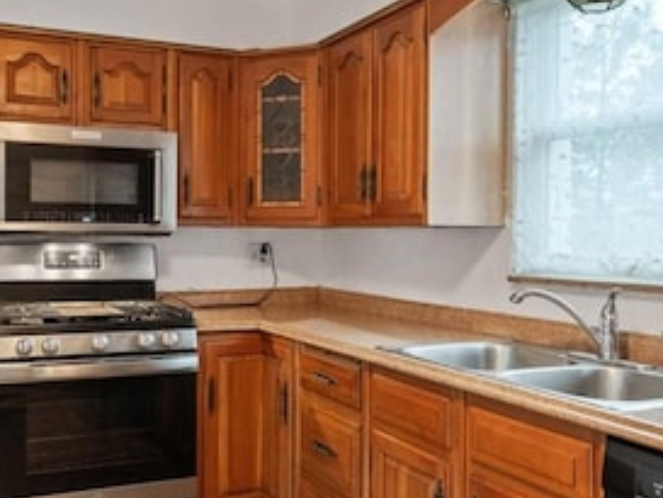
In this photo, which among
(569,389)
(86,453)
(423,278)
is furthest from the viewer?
(423,278)

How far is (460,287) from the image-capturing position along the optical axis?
2.87 m

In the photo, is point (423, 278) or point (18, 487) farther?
point (423, 278)

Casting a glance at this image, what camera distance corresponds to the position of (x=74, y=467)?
2.56 metres

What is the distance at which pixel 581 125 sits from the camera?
2498 mm

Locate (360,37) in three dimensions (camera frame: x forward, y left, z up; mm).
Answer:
(2953, -103, 863)

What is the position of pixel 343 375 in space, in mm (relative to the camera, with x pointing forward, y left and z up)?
(2431, -26, -420)

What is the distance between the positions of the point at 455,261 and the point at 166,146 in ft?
4.26

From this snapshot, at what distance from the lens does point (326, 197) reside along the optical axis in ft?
10.4

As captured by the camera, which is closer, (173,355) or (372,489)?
(372,489)

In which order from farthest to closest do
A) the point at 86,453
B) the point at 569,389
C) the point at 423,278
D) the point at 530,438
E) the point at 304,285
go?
1. the point at 304,285
2. the point at 423,278
3. the point at 86,453
4. the point at 569,389
5. the point at 530,438

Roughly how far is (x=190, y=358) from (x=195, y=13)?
1661 mm

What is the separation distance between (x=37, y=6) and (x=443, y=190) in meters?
1.91

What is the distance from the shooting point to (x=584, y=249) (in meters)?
2.48

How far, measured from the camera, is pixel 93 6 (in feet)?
10.1

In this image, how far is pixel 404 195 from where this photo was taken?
2683 millimetres

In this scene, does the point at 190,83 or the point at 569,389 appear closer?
the point at 569,389

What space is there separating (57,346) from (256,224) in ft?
3.71

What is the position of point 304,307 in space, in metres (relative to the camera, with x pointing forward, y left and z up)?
(3.64, 0.15, -0.29)

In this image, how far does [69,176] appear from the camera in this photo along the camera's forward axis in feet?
9.34

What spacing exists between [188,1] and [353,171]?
1.20 m

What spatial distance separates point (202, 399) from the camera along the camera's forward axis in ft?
9.34

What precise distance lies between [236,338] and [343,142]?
0.94m
